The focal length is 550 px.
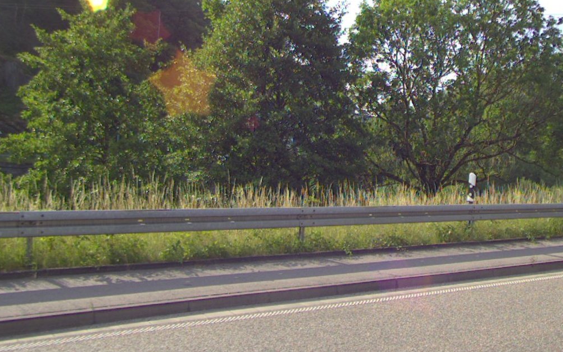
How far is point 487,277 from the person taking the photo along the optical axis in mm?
8133

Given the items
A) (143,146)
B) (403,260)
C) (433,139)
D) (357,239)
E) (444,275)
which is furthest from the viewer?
(433,139)

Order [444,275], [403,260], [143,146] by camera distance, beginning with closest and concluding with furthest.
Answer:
1. [444,275]
2. [403,260]
3. [143,146]

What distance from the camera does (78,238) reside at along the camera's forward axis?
755 cm

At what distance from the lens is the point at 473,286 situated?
289 inches

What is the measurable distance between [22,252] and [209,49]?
14.8m

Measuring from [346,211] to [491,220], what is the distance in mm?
4032

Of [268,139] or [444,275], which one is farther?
[268,139]

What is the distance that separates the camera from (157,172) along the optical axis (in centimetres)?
1957

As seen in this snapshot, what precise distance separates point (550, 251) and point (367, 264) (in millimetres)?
4019

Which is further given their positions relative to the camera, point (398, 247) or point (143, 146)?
point (143, 146)

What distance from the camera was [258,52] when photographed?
20.0m

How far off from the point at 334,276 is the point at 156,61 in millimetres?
14138

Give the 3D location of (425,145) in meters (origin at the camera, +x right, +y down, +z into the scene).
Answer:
(7.33, -1.46, 27.66)

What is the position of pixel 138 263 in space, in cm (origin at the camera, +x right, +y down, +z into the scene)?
(-190, 112, 753)

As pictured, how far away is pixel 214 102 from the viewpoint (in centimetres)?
1975

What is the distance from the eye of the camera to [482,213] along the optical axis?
11.0 meters

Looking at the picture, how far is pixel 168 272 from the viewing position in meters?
7.43

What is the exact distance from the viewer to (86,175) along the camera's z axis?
23.0 meters

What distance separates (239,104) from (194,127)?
10.4 feet

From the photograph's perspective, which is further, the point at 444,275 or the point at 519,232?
the point at 519,232

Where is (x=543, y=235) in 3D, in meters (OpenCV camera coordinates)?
(5.65, 1.24, 11.60)

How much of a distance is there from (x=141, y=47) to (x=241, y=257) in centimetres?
1321
